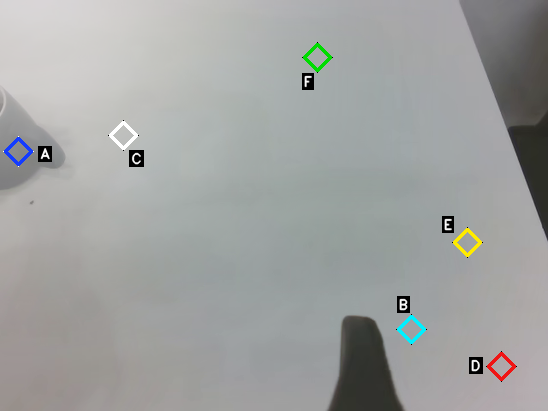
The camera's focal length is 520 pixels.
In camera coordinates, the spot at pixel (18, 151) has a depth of 0.543 meters.
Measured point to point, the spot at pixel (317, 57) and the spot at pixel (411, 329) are 0.362 meters apart.
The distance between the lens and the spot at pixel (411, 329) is 0.488 meters.
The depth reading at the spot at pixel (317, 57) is 0.668 meters.
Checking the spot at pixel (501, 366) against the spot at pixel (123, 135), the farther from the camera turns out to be the spot at pixel (123, 135).
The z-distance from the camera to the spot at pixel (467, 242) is 0.534 meters.
